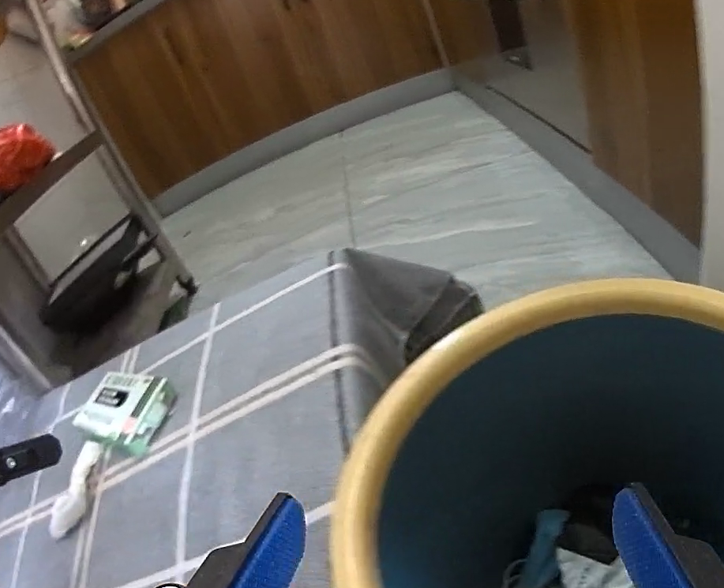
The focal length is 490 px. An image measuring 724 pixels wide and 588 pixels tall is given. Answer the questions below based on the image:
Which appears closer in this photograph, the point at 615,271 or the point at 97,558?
the point at 97,558

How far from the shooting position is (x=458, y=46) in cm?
131.2

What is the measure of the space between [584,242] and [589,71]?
271 mm

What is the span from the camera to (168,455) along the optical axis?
13.75 inches

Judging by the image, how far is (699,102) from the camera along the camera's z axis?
14.18 inches

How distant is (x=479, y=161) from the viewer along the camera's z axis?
41.95 inches

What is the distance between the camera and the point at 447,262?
798 millimetres

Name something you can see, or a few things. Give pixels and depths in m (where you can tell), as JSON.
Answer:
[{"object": "carton", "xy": [125, 407], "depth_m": 0.397}, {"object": "metal shelf rack", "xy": [27, 111]}]

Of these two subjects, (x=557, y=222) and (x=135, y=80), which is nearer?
(x=557, y=222)

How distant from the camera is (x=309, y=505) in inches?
10.02

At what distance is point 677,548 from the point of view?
0.068 metres

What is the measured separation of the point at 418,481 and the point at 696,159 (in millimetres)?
429

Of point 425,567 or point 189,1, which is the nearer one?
point 425,567

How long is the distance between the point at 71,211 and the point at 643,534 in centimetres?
152.3

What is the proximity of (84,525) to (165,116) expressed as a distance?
1583mm

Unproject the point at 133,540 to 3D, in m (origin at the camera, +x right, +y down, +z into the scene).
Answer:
(-0.176, 0.166, 0.294)

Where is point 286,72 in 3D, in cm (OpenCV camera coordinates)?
(-29.0, -76.9, 155.5)

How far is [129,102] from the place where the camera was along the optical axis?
153.3cm
